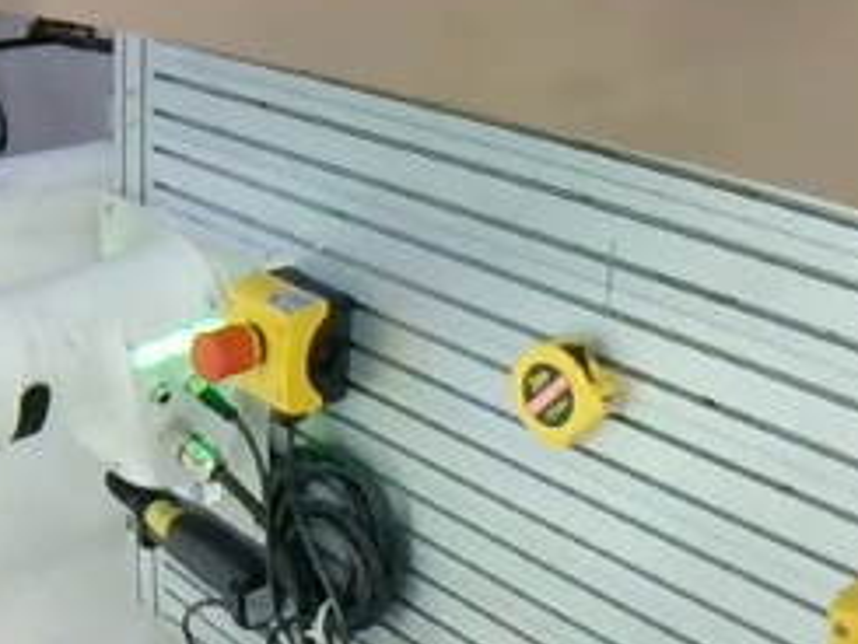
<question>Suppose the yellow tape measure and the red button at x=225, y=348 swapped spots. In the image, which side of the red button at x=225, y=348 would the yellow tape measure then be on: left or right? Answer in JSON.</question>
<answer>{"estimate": "left"}</answer>
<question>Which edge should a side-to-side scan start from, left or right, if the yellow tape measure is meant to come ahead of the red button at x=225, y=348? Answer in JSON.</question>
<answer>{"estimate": "right"}</answer>
